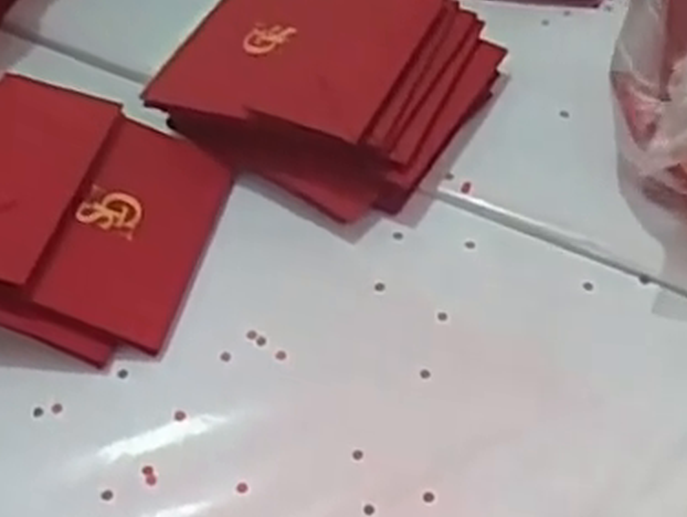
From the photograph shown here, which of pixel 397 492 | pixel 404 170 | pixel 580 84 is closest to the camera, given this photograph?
pixel 397 492

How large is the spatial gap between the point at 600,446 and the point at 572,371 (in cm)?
4.3

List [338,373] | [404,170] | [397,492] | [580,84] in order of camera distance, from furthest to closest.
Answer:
[580,84] > [404,170] > [338,373] > [397,492]

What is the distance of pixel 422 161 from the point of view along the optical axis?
60.7cm

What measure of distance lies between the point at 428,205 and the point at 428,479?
17.6 cm

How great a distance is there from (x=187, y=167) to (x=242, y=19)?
11.9 centimetres

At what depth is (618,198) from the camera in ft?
1.990

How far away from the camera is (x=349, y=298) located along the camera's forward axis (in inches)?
22.59

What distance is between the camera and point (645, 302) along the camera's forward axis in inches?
22.29

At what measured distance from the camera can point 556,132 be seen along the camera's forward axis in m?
0.652

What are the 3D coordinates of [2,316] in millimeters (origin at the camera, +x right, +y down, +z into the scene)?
(-165, 28, 536)

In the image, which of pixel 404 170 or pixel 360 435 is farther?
pixel 404 170

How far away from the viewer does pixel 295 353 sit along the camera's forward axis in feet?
1.801

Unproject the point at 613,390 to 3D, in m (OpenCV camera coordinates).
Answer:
(0.133, 0.065, 0.533)

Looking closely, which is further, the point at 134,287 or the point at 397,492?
the point at 134,287

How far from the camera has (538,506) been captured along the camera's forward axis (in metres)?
0.493

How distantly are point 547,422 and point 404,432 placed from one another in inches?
2.71

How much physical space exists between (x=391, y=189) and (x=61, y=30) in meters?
0.273

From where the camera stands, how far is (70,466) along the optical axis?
50.8cm

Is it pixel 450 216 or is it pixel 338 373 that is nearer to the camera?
pixel 338 373

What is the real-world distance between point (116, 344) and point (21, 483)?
7.9cm

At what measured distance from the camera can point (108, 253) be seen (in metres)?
0.566

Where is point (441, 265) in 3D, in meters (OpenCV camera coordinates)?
(0.053, 0.004, 0.588)
